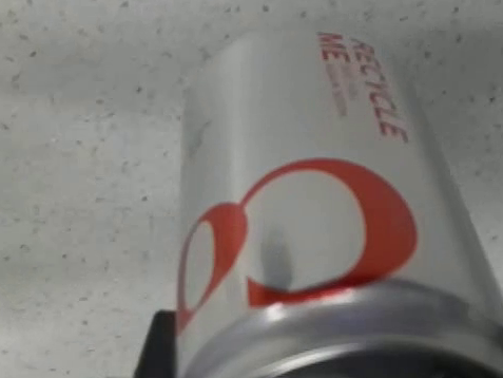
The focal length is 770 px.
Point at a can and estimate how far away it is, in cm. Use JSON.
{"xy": [358, 374], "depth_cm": 11.9}
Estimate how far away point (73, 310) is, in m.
0.355
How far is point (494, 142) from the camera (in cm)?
32.1
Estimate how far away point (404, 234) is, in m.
0.129
